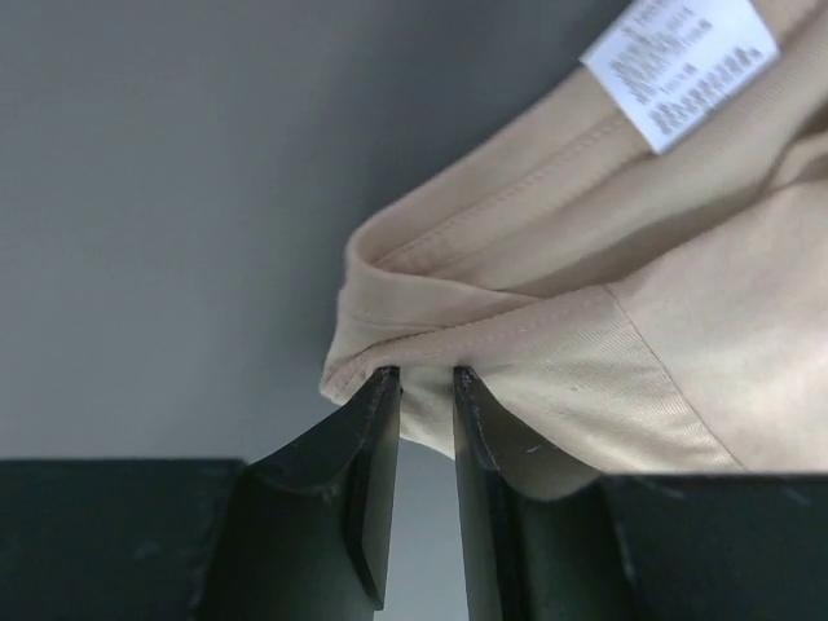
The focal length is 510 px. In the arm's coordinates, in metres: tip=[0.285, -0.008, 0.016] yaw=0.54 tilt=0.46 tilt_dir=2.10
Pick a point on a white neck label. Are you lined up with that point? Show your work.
White neck label: at (682, 64)
Where the gripper would land: (423, 376)
Offset right in the picture ≈ 0.057 m
Offset up in the picture ≈ 0.081 m
Picture right, in the arm's axes = (cos(yaw), sin(yaw)) = (cos(0.54), sin(0.54)) = (0.858, 0.514)
Picture up, in the arm's axes = (-sin(yaw), cos(yaw)) = (-0.514, 0.858)
Move = offset right * picture right + offset up * picture up = 0.057 * (0.858, 0.514) + 0.081 * (-0.514, 0.858) = (0.007, 0.099) m
Target = tip + move = (0.285, -0.008) + (0.007, 0.099) = (0.292, 0.091) m
Distance to move = sqrt(0.007^2 + 0.099^2) = 0.099 m
Lined up (within 0.02 m)? 0.099 >= 0.02, so no
